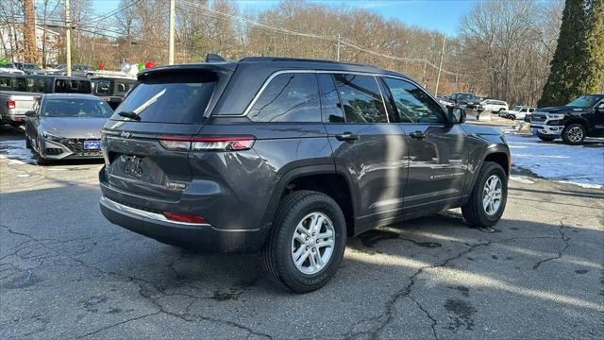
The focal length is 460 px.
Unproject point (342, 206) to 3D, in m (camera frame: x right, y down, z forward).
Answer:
(0.36, 0.32, 4.05)

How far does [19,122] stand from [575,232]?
50.1ft

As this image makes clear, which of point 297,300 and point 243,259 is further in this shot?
point 243,259

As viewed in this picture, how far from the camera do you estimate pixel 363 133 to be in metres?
4.00

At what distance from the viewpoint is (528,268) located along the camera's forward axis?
4.34 metres

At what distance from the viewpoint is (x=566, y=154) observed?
13133 mm

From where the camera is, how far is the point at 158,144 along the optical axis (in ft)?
10.9

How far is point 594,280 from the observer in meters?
4.11

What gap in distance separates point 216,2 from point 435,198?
151ft

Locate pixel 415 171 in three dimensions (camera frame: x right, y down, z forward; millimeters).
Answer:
(1125, 14, 4523)

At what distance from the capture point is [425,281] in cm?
395

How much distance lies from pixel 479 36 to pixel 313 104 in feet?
227

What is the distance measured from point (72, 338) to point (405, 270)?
274 cm

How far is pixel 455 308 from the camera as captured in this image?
11.4 ft

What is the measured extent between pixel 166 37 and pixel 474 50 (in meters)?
44.4

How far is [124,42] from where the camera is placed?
4600 cm

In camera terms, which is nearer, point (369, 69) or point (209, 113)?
point (209, 113)

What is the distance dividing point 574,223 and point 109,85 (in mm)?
17299

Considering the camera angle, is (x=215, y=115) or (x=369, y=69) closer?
(x=215, y=115)

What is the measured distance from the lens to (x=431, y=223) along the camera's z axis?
585 cm

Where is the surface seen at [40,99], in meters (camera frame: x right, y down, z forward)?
(-6.31, -1.69, 11.02)
